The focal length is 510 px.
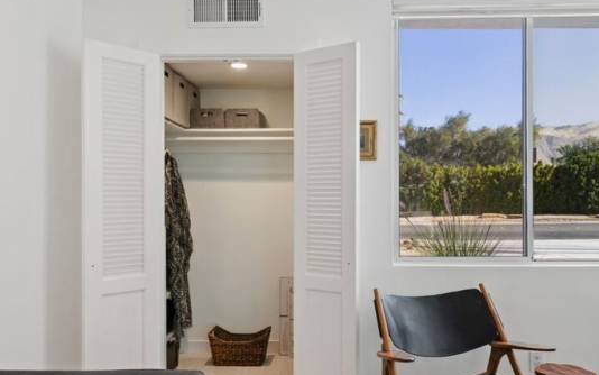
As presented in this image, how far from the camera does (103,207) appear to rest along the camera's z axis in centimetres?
296

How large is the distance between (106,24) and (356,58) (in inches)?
63.1

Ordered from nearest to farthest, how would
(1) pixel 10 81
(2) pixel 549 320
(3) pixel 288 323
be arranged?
(1) pixel 10 81 < (2) pixel 549 320 < (3) pixel 288 323

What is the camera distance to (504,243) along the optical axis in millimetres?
3241

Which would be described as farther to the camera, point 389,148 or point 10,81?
point 389,148

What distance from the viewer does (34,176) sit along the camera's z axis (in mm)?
2772

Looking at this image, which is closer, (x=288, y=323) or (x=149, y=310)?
(x=149, y=310)

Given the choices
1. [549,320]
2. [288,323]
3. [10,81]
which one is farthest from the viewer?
[288,323]

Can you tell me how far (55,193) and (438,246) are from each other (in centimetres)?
231

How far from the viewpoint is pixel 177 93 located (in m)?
4.15

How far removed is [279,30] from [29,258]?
192 centimetres

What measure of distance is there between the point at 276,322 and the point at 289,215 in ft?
3.20

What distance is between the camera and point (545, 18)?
10.6 feet

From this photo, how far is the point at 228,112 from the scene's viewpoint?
442cm

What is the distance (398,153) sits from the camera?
128 inches

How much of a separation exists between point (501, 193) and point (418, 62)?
1.00m

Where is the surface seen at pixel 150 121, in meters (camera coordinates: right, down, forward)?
(-0.89, -0.39, 3.14)

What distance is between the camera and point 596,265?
3096mm

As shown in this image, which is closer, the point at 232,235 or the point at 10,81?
the point at 10,81

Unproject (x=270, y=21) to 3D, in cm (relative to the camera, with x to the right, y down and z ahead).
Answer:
(-18, -103, 323)

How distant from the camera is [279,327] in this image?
4.52 m

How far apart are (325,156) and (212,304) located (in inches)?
89.1

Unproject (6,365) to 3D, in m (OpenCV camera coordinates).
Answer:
(-1.41, 0.86, 2.54)
